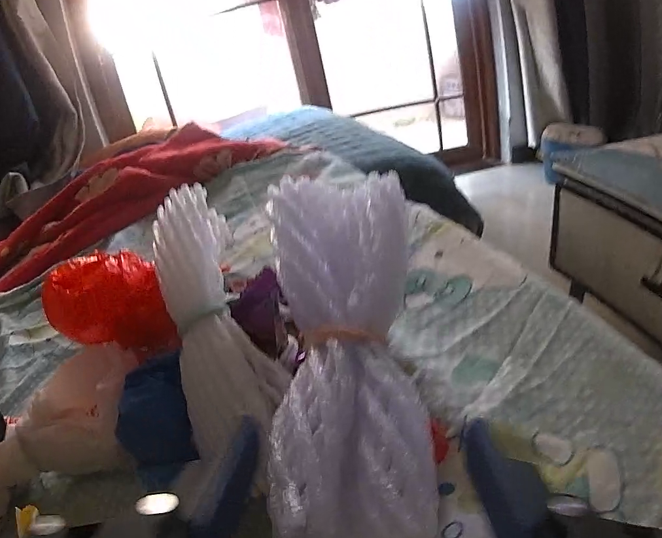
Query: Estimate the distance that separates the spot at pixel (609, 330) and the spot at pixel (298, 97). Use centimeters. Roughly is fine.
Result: ~163 centimeters
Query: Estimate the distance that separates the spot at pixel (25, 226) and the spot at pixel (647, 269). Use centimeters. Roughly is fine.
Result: ~107 centimeters
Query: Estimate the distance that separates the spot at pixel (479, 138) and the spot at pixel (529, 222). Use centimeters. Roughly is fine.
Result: ~69 centimeters
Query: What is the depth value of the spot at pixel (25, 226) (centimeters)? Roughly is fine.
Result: 51 centimeters, roughly.
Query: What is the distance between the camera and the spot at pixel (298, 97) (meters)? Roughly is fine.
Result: The depth is 1.59 meters.
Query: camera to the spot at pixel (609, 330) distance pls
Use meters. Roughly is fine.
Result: Depth: 0.17 meters.
